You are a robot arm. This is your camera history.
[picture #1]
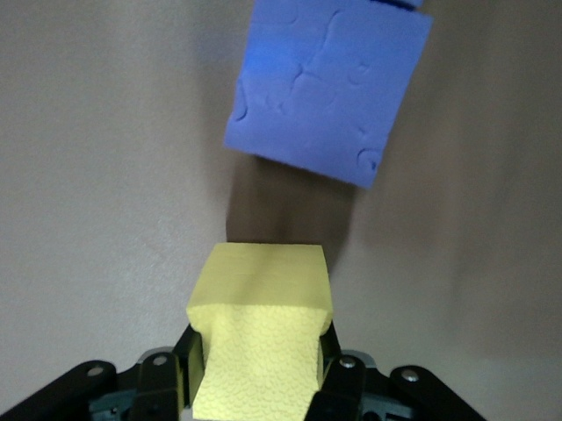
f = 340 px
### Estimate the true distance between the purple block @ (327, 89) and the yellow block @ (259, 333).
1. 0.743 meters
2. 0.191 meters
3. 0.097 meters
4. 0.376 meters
3.

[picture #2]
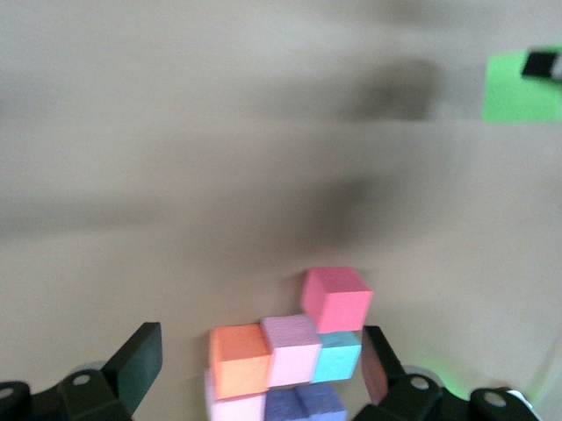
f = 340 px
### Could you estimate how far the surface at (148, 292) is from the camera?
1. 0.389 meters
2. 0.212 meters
1.

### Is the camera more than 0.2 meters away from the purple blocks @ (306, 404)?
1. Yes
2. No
1.

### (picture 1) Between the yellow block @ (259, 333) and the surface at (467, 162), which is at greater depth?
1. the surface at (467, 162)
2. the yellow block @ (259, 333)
1.

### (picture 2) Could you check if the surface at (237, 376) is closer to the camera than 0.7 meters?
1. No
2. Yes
2.

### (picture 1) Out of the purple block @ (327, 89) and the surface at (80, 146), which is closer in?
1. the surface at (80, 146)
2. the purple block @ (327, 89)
2.

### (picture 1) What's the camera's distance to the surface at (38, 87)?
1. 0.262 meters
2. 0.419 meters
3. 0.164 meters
3.

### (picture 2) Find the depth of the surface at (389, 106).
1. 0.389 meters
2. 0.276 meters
1.

